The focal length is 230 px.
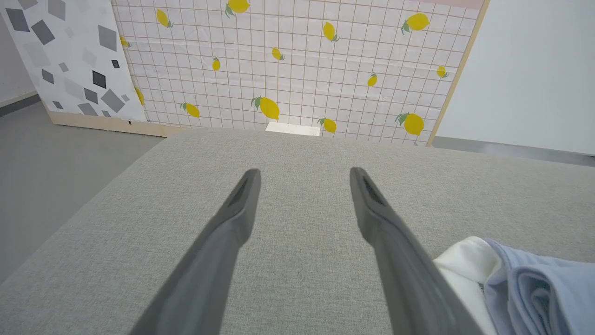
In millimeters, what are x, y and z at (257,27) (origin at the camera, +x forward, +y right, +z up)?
(788, -136, 462)

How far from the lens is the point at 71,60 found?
920 millimetres

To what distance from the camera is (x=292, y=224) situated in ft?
0.852

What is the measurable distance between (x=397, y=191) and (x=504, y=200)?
0.506ft

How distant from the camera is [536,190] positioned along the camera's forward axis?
335 millimetres

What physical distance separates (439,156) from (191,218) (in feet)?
1.368

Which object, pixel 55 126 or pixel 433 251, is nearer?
pixel 433 251

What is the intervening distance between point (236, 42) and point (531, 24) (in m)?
1.139

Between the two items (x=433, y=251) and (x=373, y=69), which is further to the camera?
(x=373, y=69)

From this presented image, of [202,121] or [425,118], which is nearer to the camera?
[425,118]

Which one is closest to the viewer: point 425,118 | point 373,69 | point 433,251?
point 433,251

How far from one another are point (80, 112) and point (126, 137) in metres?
0.260

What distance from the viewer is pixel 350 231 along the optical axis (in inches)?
10.00

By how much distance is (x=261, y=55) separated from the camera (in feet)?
2.755

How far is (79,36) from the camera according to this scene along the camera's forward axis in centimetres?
85.8

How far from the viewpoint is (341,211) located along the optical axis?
0.278m

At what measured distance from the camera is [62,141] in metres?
1.059

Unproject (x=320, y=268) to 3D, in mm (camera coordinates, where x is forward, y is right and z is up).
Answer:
(218, 23, -105)

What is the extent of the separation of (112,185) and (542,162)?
787mm

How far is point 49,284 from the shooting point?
192mm

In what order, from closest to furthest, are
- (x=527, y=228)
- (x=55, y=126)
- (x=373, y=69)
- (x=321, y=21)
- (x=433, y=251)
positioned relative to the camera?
1. (x=433, y=251)
2. (x=527, y=228)
3. (x=321, y=21)
4. (x=373, y=69)
5. (x=55, y=126)

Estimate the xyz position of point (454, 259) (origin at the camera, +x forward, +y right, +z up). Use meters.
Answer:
(0.223, 0.160, -0.102)

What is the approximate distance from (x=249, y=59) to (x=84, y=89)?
2.642 ft
